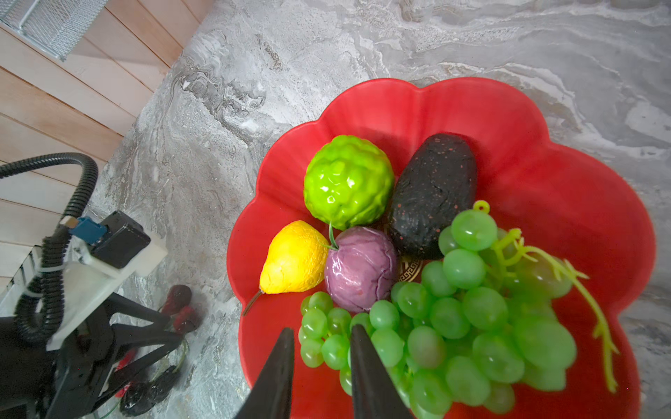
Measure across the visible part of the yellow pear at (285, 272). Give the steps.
Real size ≈ 4.4 cm
Endpoints: (264, 264), (317, 284)
Size in the image = √((317 - 264)² + (284 - 264)²) = 57 px
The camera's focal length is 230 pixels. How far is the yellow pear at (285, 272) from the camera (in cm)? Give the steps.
Distance from the camera = focal length × real size / size in the image = 230 × 4.4 / 57 = 17.8 cm
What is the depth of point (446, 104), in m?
0.178
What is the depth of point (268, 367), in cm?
7.1
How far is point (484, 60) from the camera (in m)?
0.222
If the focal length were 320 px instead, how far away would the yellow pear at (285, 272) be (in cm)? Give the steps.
Distance from the camera = focal length × real size / size in the image = 320 × 4.4 / 57 = 24.7 cm
